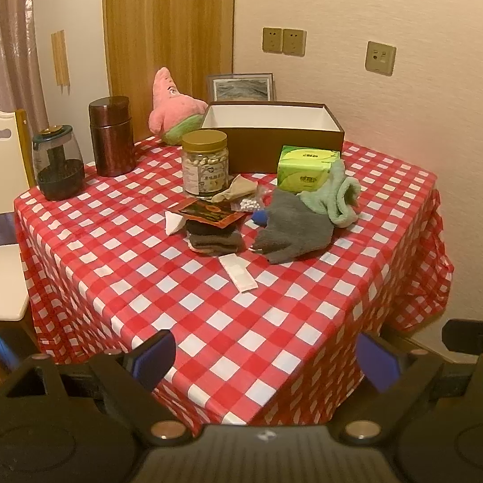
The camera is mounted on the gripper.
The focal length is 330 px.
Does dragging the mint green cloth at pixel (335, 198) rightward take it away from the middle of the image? Yes.
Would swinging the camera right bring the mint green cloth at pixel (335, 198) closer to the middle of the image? Yes.
